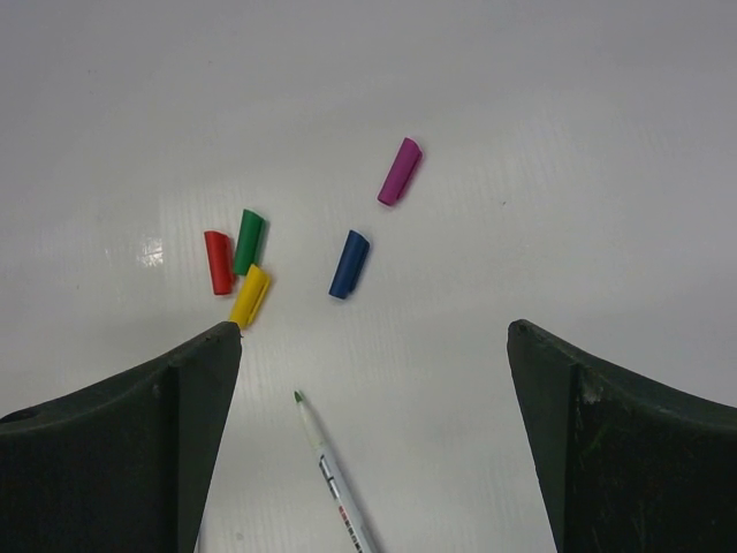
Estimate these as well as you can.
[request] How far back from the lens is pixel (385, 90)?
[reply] About 29.4 centimetres
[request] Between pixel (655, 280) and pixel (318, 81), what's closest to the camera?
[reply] Pixel (655, 280)
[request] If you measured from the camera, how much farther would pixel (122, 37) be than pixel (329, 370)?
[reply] About 5.9 centimetres
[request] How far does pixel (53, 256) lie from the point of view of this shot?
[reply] About 31.8 centimetres
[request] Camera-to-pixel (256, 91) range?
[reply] About 30.9 centimetres
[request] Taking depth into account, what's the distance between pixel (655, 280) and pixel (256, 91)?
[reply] About 27.9 centimetres
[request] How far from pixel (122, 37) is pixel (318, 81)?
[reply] About 16.2 centimetres
